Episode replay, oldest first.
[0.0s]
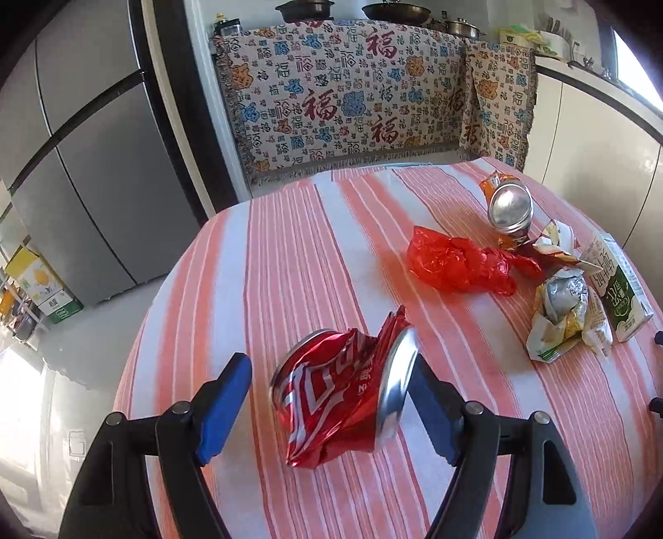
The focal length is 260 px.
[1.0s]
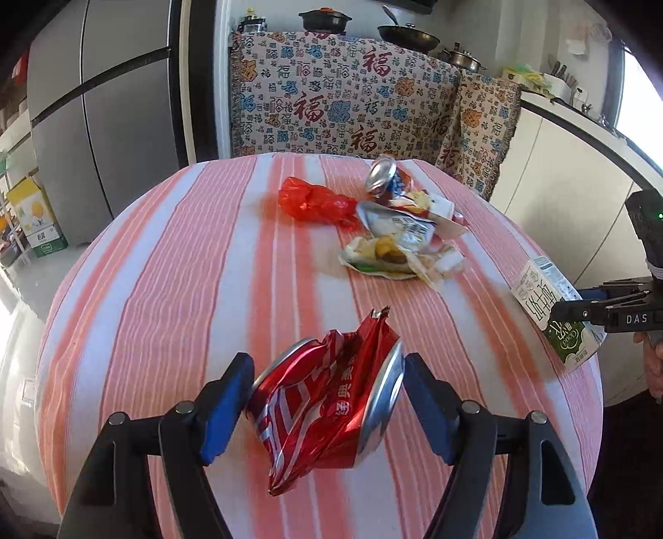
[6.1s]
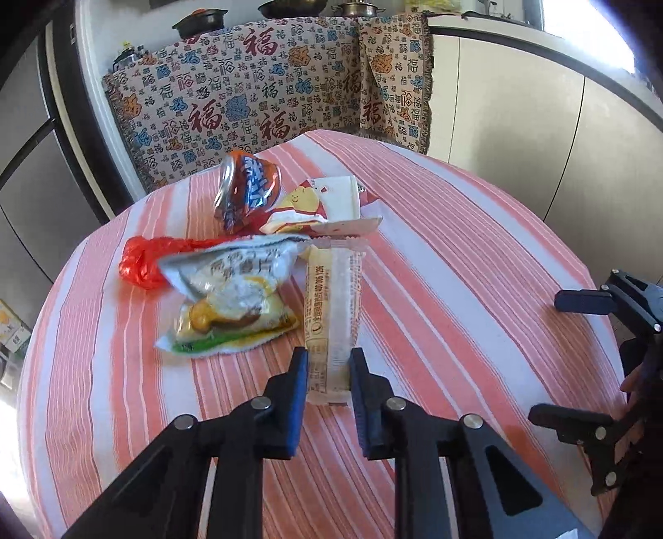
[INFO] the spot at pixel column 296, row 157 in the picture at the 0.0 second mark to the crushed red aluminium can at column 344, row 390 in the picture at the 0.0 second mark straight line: 0.885 metres
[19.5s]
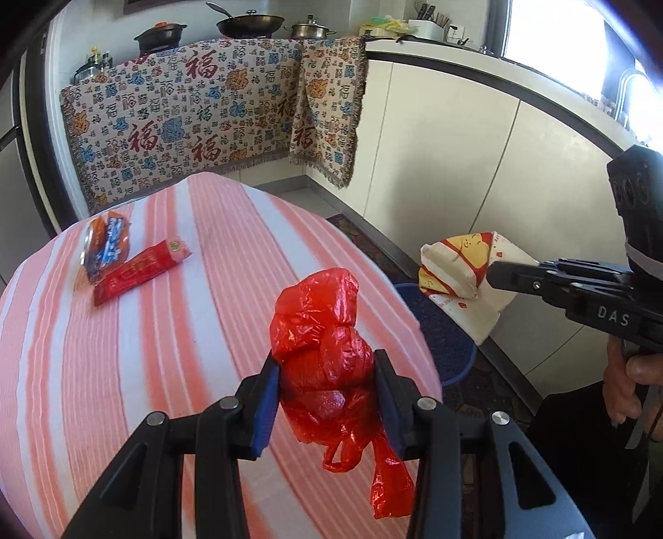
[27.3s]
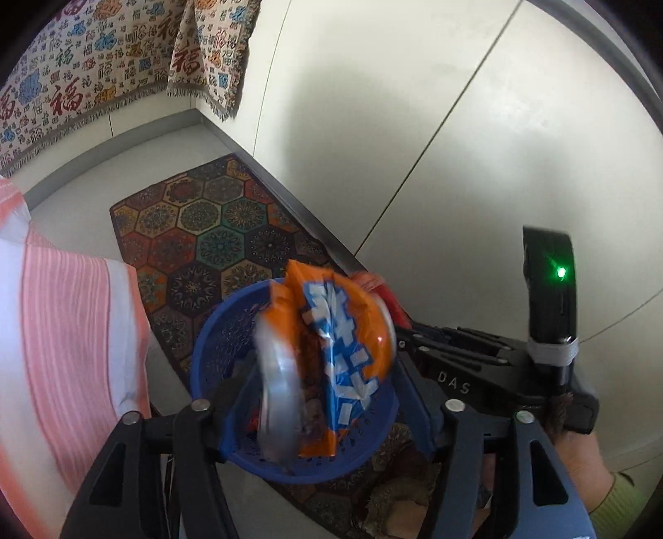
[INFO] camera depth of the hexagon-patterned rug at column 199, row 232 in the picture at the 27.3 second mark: 0.572 metres
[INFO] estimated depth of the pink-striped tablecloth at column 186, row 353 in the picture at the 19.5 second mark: 0.178 metres
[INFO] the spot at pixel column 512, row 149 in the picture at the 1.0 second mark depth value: 0.689 metres
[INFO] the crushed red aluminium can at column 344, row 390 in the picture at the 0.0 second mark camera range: 0.096 metres
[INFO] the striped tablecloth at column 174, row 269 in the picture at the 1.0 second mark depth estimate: 0.185 metres
